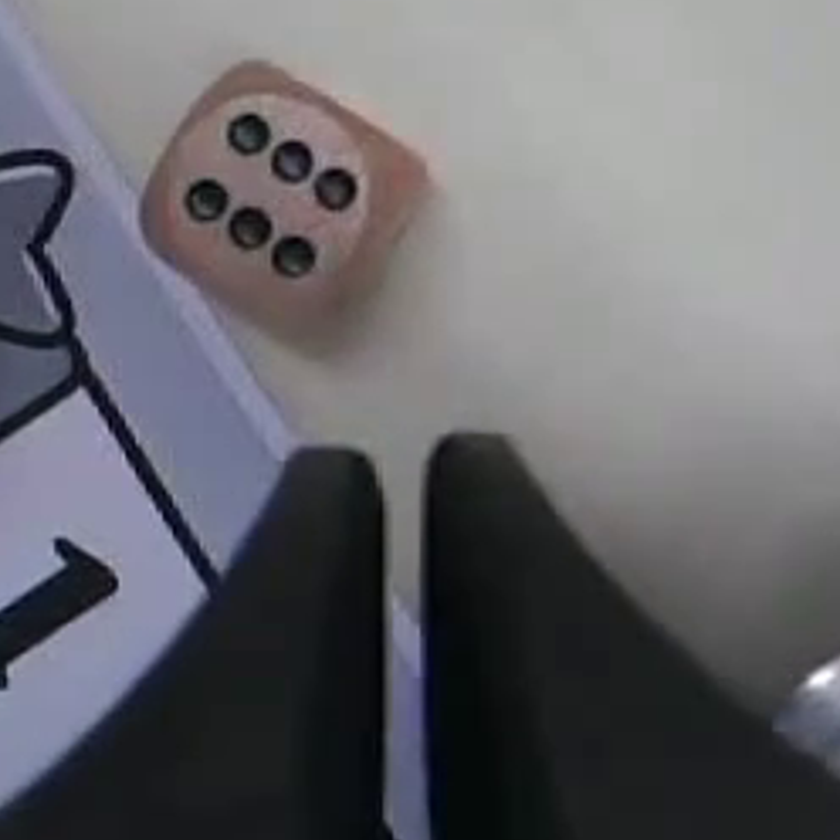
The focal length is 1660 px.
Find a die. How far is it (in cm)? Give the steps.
Position in the image: (282, 201)
Edge pixels: (177, 136), (380, 265)
Size in the image = √((380 - 177)² + (265 - 136)²) = 241 px
True size ≈ 3.0 cm
Depth = focal length × true size / size in the image = 1660 × 3.0 / 241 = 20.7 cm
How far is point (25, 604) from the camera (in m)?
0.235
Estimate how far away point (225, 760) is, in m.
0.075
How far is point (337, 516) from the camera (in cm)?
10.2
